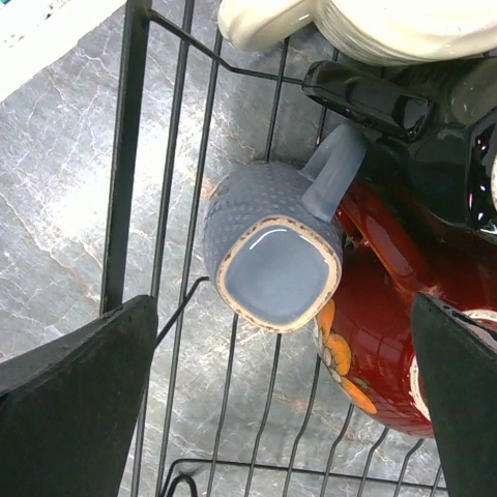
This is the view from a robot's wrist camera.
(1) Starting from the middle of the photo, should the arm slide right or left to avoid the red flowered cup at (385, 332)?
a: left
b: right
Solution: a
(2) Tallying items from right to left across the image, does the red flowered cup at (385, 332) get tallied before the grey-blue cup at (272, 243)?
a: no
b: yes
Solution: b
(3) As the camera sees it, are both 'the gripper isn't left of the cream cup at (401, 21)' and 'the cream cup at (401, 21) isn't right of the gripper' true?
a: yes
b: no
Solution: b
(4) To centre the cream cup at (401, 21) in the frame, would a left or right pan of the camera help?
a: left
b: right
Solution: b
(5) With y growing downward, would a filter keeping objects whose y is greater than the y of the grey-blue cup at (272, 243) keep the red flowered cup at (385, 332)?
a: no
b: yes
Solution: b
